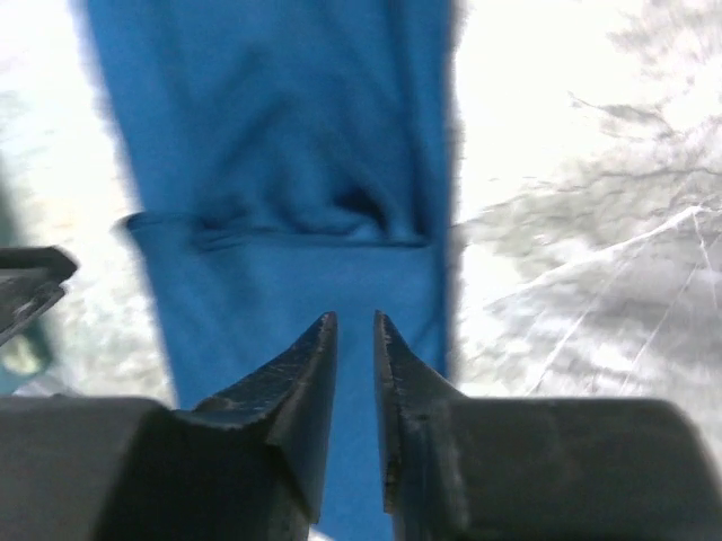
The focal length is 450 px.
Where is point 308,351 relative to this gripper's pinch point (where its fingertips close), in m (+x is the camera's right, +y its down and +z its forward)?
(-0.010, 0.001, -0.043)

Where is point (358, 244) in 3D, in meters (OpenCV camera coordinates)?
(-0.005, -0.011, 0.198)

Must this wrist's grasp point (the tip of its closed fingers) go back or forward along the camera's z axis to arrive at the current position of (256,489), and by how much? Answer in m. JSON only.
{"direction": "back", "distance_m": 0.092}

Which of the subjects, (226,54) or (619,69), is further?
(226,54)

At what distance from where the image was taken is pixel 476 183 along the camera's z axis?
168mm

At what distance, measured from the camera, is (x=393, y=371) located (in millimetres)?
93

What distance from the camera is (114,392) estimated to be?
458 millimetres

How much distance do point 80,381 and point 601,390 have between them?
0.552 m

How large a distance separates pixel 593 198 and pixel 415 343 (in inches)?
3.69

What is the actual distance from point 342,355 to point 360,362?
0.010 meters

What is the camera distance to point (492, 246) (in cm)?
17.3

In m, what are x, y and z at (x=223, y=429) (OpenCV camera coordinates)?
(-0.014, 0.015, 0.042)

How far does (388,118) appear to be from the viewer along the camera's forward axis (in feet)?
0.575

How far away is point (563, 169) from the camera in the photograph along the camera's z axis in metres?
0.150

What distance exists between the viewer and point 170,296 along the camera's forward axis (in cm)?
31.0

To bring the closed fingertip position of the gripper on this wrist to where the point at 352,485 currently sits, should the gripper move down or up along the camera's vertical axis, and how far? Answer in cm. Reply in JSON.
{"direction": "down", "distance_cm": 10.6}

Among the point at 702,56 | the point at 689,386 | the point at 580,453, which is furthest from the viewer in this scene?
the point at 689,386

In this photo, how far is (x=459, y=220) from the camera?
177mm

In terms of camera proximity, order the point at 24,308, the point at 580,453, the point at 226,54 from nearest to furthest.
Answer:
the point at 580,453 → the point at 24,308 → the point at 226,54

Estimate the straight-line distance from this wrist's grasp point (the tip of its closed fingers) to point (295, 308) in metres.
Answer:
0.095

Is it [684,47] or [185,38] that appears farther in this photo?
[185,38]

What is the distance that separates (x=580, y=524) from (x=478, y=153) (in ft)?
0.495

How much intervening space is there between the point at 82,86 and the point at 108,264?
0.462 ft

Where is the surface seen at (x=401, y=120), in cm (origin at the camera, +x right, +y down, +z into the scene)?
(1.2, -5.8, 17.3)

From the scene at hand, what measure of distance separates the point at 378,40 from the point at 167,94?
14.1cm

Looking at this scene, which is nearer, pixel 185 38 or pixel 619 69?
pixel 619 69

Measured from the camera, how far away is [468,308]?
187mm
